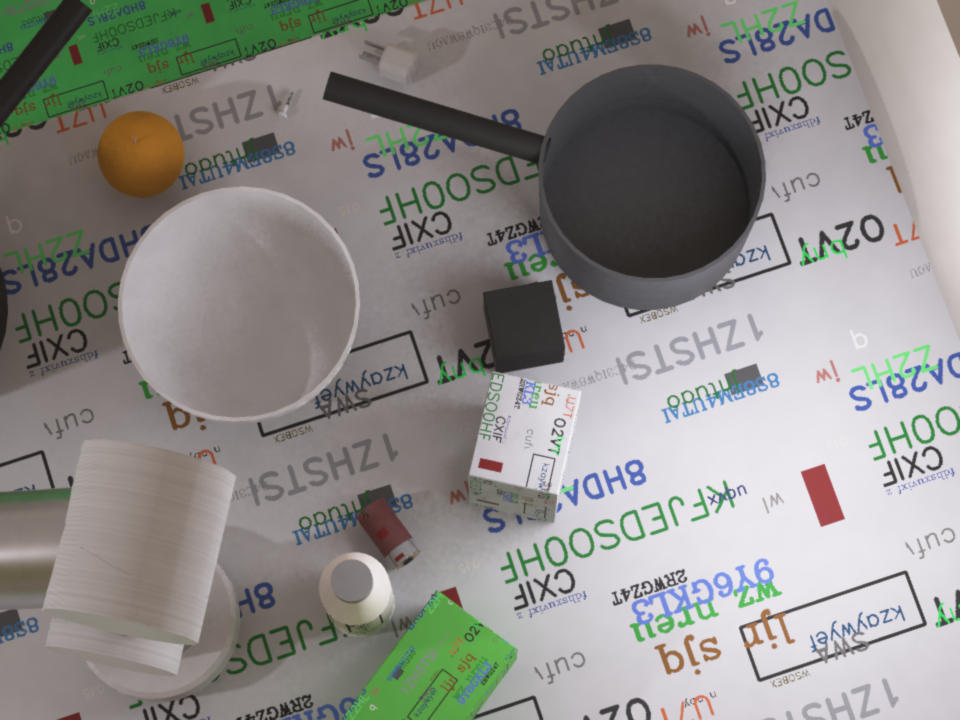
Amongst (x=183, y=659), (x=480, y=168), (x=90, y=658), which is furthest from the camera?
(x=480, y=168)

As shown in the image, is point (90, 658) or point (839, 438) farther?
point (839, 438)

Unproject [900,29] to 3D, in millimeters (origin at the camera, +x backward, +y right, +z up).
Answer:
(-1842, 305, 240)

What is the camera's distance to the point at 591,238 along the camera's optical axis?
1.977 metres

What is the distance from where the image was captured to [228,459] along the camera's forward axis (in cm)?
194.3

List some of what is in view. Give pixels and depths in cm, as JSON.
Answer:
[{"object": "box", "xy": [523, 446], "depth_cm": 181.8}, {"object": "pot", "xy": [621, 177], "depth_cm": 198.8}]

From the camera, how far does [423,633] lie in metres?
1.843

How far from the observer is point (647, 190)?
1.985 m

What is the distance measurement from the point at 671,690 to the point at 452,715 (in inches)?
7.03

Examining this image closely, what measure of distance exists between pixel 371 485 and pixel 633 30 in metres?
0.420

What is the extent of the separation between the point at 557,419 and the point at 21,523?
477 millimetres

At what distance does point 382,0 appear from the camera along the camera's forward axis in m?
2.798

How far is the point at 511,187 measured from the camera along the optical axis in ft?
6.530

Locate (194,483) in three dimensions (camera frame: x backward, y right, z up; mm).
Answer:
(-1451, -163, -71)

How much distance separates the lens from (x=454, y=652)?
184.0cm

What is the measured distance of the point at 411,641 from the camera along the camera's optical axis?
1842 millimetres

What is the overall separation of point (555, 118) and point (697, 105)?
0.413 ft

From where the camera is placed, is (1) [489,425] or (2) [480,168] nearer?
(1) [489,425]
